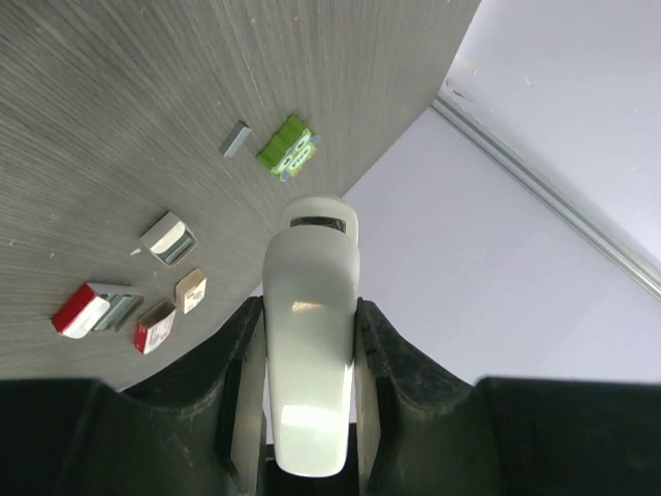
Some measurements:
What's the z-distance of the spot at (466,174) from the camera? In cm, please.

89.8 centimeters

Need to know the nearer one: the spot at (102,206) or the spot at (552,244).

the spot at (102,206)

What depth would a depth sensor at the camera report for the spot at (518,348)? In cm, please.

85.5 centimeters

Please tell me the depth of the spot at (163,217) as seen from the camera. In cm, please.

32.2 centimeters

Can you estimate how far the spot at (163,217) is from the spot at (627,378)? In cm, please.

90.1 centimeters

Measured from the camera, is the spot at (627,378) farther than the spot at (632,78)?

yes

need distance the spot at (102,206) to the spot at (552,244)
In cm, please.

84.4 centimeters

